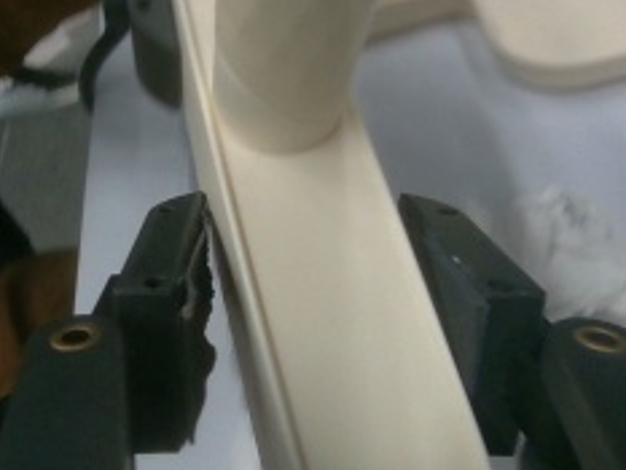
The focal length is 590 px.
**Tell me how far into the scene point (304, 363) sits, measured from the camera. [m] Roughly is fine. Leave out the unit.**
0.08

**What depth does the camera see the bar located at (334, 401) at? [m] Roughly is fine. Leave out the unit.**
0.08

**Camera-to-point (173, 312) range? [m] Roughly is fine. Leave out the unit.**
0.07

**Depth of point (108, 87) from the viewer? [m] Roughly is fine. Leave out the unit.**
0.36

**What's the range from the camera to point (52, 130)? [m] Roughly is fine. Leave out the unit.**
1.30

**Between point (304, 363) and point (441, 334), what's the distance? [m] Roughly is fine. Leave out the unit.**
0.02

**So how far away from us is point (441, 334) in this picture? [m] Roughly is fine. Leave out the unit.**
0.08

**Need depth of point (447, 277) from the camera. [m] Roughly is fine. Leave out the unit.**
0.09

